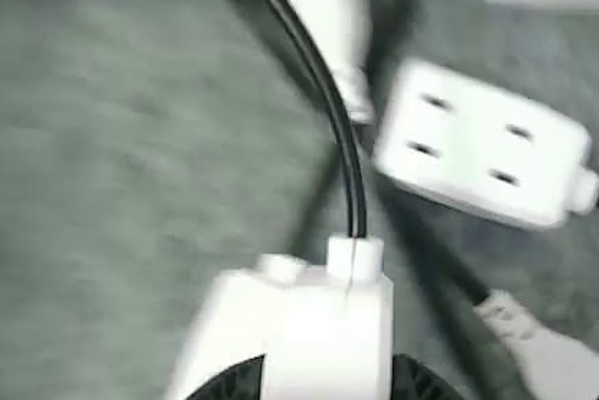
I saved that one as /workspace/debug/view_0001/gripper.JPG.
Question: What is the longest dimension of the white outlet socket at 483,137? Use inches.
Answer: 2.4 inches.

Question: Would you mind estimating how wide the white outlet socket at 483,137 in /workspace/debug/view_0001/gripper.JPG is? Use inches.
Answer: 1.3 inches.

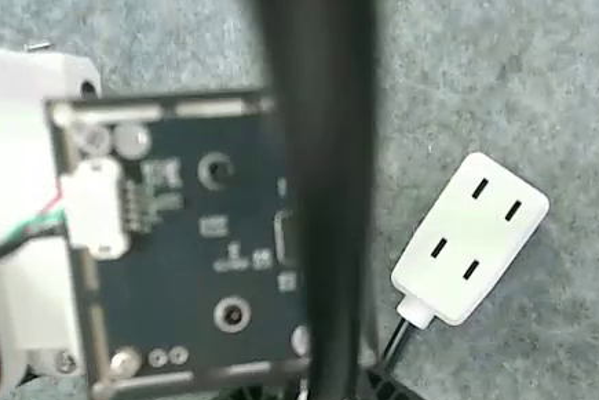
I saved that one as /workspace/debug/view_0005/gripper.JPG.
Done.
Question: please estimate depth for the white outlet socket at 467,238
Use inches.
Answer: 7.6 inches.

